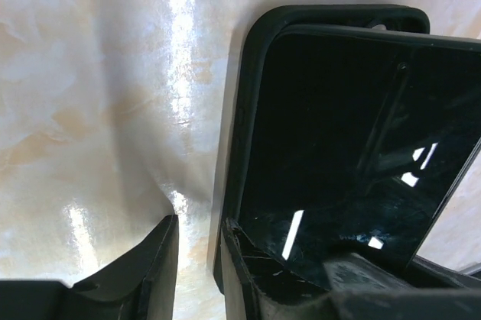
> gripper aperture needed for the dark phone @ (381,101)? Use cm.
About 8.2cm
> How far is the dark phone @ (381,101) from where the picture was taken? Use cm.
About 12.1cm
